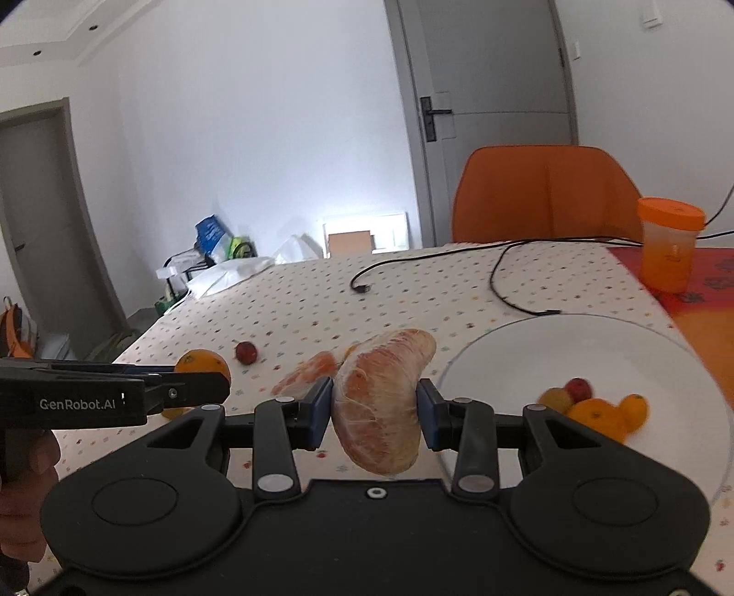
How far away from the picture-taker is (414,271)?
494mm

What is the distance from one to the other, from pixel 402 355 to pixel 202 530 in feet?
0.323

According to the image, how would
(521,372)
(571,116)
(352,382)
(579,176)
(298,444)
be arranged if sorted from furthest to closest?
1. (571,116)
2. (579,176)
3. (521,372)
4. (352,382)
5. (298,444)

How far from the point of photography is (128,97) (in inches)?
62.20

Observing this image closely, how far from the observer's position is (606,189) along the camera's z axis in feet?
2.040

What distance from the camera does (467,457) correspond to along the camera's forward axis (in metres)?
0.066

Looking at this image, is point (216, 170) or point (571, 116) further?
point (216, 170)

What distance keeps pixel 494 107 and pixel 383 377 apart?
1721mm

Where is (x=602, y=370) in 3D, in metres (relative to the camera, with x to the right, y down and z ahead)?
(0.175, 0.053, 0.222)

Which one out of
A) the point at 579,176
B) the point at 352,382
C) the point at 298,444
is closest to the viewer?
the point at 298,444

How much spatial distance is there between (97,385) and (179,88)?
229.4cm

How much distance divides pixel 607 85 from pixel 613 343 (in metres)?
1.366

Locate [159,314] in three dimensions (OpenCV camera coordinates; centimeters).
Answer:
(-149.8, 8.3, 201.5)

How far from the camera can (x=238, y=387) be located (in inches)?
12.08

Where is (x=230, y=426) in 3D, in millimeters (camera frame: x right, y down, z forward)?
(-40, 34, 82)

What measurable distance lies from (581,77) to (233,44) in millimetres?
1849

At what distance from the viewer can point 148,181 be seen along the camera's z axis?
1867 mm

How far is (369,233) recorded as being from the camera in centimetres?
179.4

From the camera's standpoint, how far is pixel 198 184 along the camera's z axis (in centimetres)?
184.4

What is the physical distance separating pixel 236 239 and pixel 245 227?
4.42 inches

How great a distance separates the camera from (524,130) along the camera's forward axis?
143.5cm

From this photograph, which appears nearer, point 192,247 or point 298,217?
point 298,217

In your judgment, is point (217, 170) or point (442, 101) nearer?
point (442, 101)
